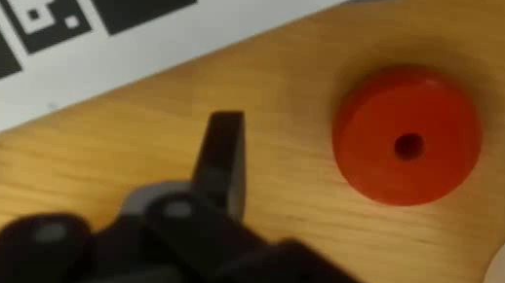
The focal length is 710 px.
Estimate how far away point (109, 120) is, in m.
0.18
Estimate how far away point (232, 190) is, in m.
0.13
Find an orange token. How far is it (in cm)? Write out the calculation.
Location: (407, 135)
Edge pixels: (355, 188), (457, 87)
Span in the image = √((457 − 355)² + (188 − 87)²) = 144 px
Actual span ≈ 3.6 cm
Depth = focal length × actual span ÷ span in the image = 710 × 3.6 ÷ 144 = 17.8 cm
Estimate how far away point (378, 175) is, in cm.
17.7
